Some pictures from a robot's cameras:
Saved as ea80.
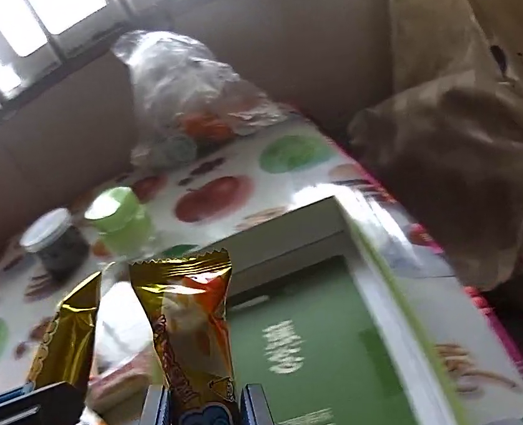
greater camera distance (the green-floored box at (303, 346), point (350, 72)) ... point (350, 72)
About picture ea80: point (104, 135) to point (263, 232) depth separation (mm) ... 339
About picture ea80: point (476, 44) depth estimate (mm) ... 499
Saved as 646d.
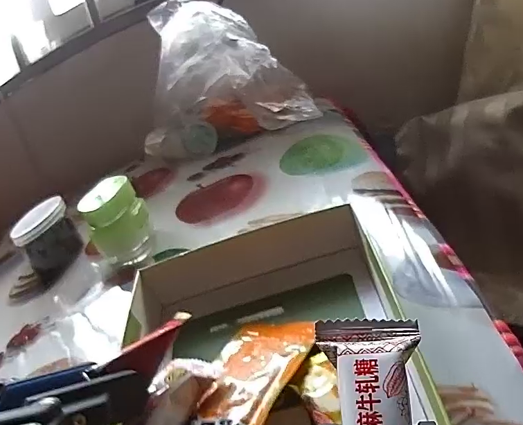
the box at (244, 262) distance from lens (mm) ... 278
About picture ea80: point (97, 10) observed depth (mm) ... 569
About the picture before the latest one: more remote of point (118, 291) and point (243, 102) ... point (243, 102)
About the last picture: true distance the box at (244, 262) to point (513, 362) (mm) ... 175
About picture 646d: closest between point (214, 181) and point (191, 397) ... point (191, 397)
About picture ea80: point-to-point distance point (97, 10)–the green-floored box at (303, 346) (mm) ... 640
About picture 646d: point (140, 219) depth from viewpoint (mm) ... 379
